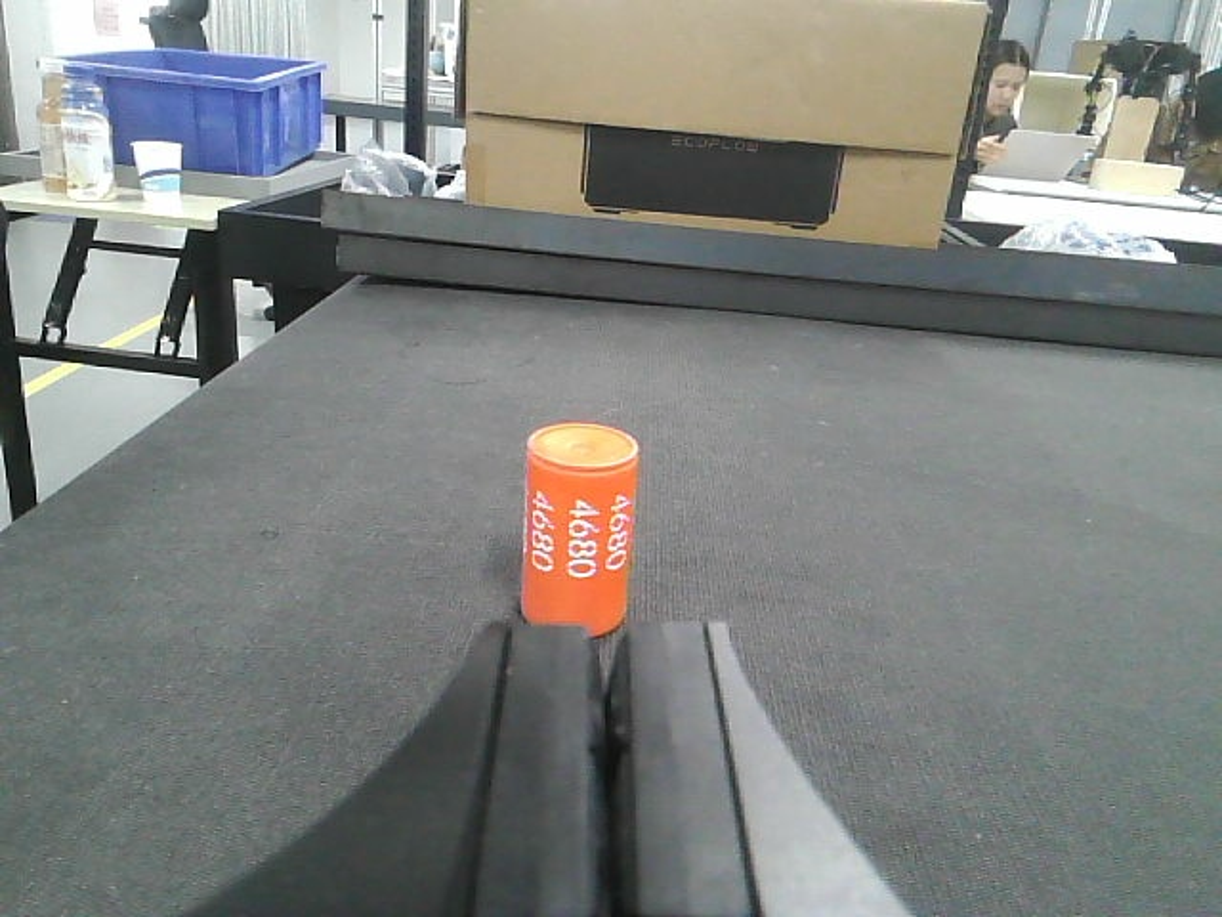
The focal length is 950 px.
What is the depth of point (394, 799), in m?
0.078
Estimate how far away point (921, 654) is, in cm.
40.5
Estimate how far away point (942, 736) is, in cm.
35.7
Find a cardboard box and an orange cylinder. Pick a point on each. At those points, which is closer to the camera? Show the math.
Cardboard box: at (726, 115), depth ≈ 87.3 cm
Orange cylinder: at (577, 526), depth ≈ 37.2 cm
Depths: 37.2 < 87.3
Answer: orange cylinder
